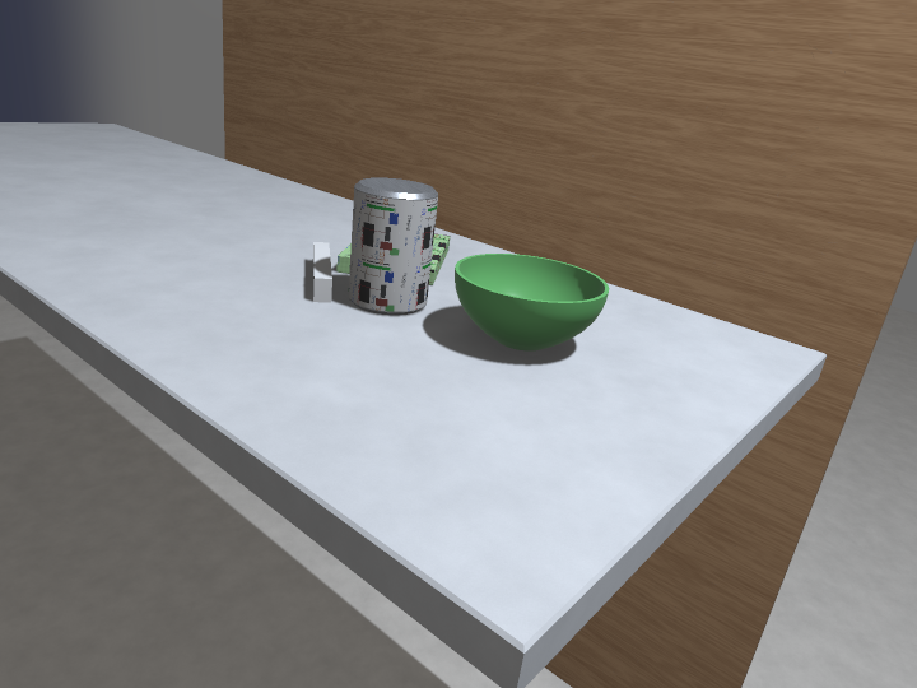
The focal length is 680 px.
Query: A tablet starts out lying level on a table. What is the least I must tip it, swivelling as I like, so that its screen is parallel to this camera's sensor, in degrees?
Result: 67 deg
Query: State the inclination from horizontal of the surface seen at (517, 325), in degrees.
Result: 63 deg
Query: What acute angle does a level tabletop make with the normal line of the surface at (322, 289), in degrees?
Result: 0 deg
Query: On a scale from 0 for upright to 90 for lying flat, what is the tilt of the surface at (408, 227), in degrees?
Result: 0 deg
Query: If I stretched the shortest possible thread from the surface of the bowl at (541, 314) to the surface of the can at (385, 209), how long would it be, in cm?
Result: 3.3 centimetres
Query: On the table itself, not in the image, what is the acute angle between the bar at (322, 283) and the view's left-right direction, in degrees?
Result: 79 deg
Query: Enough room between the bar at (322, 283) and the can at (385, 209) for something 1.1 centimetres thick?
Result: Yes
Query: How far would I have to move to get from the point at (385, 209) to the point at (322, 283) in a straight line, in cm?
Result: 9.5 centimetres
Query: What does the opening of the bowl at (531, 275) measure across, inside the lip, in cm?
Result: 12.3 centimetres
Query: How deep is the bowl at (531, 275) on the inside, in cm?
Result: 5.4 centimetres
